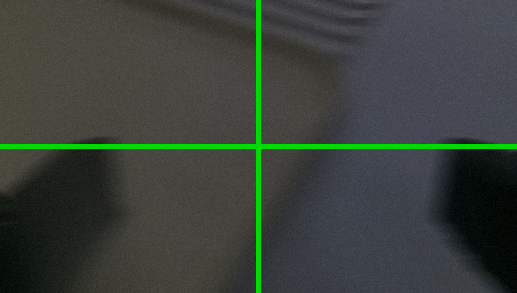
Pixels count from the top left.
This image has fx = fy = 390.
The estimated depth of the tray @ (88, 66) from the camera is 205 mm.
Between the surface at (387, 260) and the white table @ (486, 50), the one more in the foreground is the surface at (387, 260).
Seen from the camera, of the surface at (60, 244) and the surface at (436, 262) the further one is the surface at (436, 262).
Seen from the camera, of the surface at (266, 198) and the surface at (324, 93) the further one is the surface at (324, 93).
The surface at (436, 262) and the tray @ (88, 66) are 190 mm apart.
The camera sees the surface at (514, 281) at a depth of 79 mm.
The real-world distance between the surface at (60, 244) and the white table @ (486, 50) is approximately 250 mm.
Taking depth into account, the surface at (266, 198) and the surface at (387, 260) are 51 mm apart.
